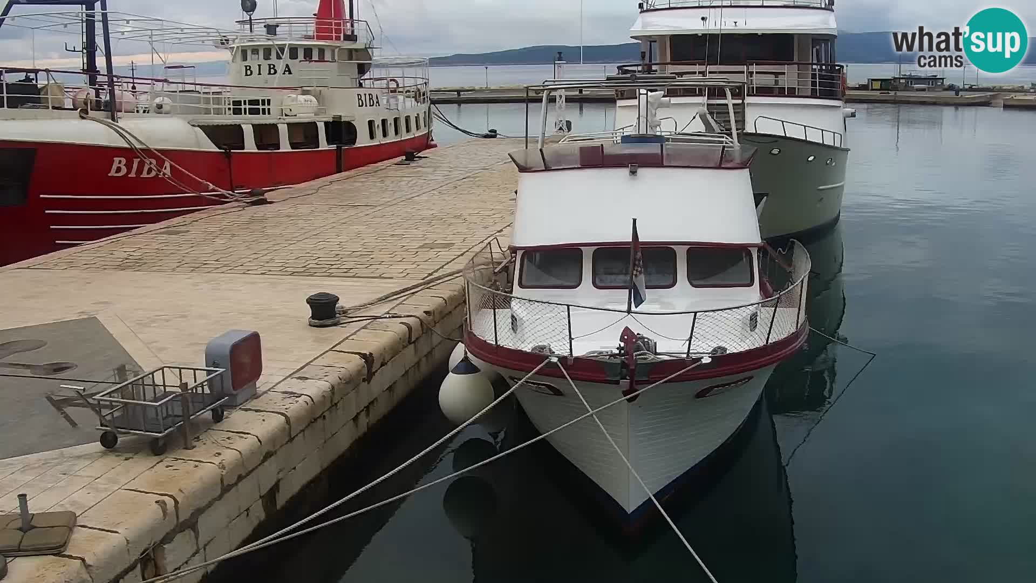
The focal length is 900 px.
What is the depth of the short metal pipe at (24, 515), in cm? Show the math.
Edges: (23, 493), (26, 532)
Real span ≈ 25.0 cm
Span in the image = √((26 - 23)² + (532 - 493)²) = 39 px
Depth = focal length × real span / span in the image = 900 × 25.0 / 39 = 576.9 cm
